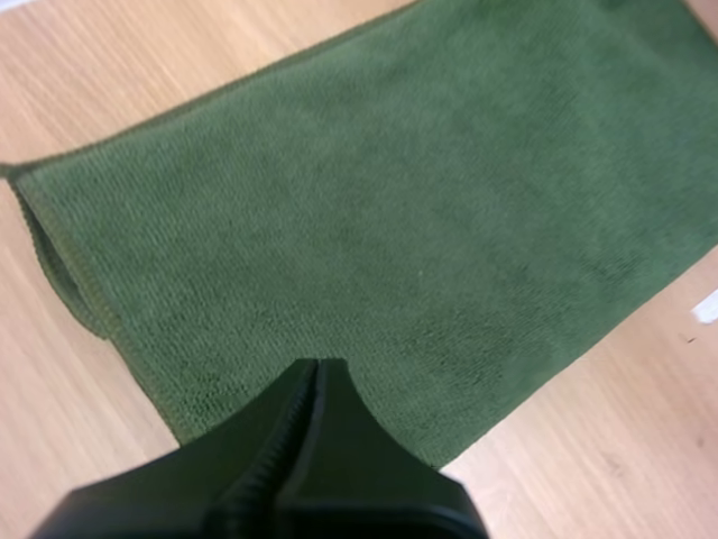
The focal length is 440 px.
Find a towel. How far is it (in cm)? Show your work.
Pixel: (393, 213)
Edge pixels: (332, 41), (490, 427)
Size in pixels = √((490 - 332)² + (427 - 41)²) = 417 px
Physical size ≈ 19.4 cm
Depth = focal length · physical size / size in pixels = 440 · 19.4 / 417 = 20.5 cm
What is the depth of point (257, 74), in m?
0.206
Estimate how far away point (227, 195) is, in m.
0.184
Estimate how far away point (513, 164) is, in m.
0.214
